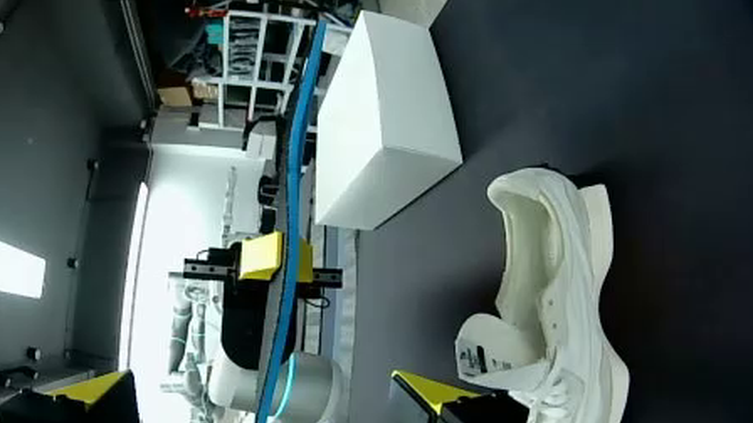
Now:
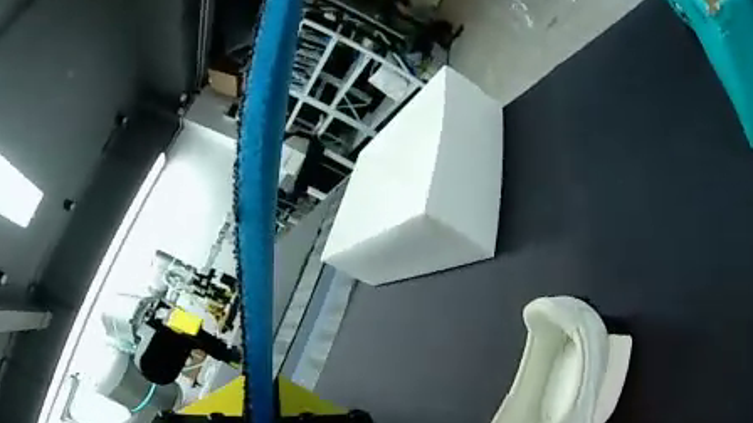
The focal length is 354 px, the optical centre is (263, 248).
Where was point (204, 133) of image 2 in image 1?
[174, 150]
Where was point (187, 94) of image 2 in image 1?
[146, 120]
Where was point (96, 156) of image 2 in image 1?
[82, 208]
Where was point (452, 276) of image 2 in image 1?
[435, 193]
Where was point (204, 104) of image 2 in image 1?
[165, 123]
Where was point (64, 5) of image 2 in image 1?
[1, 80]
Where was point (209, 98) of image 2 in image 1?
[167, 115]
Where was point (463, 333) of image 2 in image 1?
[460, 240]
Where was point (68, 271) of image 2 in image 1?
[94, 324]
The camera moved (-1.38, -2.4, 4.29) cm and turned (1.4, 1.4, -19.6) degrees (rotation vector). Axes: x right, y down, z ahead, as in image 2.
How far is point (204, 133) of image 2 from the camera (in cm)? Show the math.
Match in image 1: (174, 150)
Lens distortion: small
Without the rotation = (174, 150) rotated by (-1.4, -1.4, 19.6) degrees = (202, 133)
Parallax in x = 202 - 204 = -2 px, too small to triangulate
Estimated depth: about 513.2 cm
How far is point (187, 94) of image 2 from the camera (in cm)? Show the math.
Match in image 1: (146, 120)
Lens distortion: too large to triangulate
Estimated depth: about 491.2 cm
